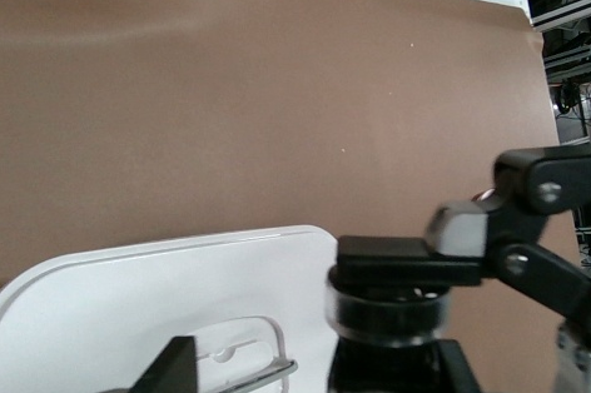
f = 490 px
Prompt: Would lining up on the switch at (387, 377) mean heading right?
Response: Yes

